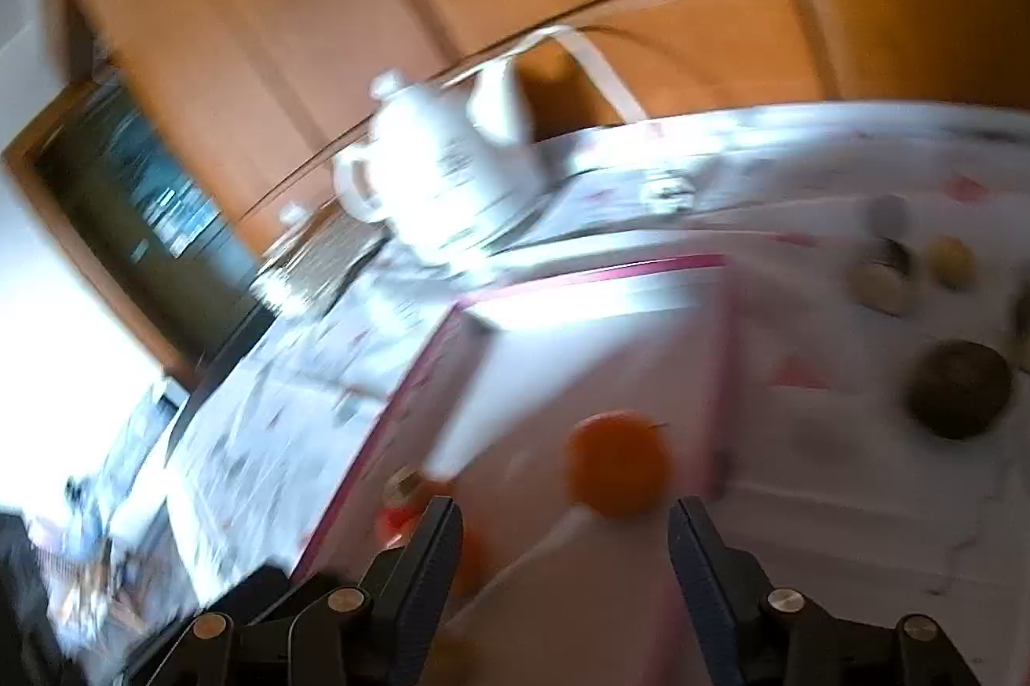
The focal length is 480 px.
- Where along the depth axis is the orange at (615, 454), counting from the camera (centimeters)? Reply in plain English.
- Close to 16.8 centimetres.
- To pick up the orange at (615, 454), how wide is it across (centimeters)? Reply in plain English.
- That'd be about 3.8 centimetres.
